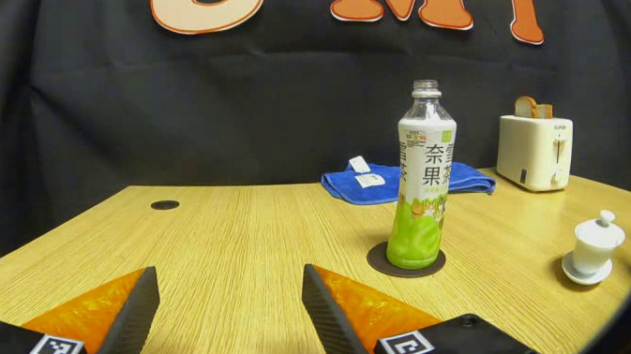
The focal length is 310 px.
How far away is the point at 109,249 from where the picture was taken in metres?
0.310

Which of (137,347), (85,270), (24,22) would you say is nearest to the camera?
(137,347)

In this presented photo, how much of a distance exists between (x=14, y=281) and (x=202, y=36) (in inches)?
24.12

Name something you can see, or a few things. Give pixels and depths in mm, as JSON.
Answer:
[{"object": "dark coaster", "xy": [381, 261], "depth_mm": 344}]

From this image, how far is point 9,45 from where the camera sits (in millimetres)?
328

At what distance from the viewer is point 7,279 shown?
0.577 feet

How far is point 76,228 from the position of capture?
35.4cm

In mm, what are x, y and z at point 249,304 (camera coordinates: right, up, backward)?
(-52, -137, -254)

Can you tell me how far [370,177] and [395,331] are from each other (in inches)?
23.04

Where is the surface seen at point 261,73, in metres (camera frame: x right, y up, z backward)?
(-0.107, 0.248, -0.592)

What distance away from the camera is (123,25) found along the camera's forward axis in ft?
1.597

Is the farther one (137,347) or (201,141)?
(201,141)

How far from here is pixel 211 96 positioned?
1.913 feet

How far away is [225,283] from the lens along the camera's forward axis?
28.7cm

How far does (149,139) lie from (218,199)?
0.725 ft

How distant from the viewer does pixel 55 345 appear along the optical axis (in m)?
0.052

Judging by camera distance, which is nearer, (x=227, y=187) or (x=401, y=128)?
(x=401, y=128)

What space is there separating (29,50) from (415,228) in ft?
2.863
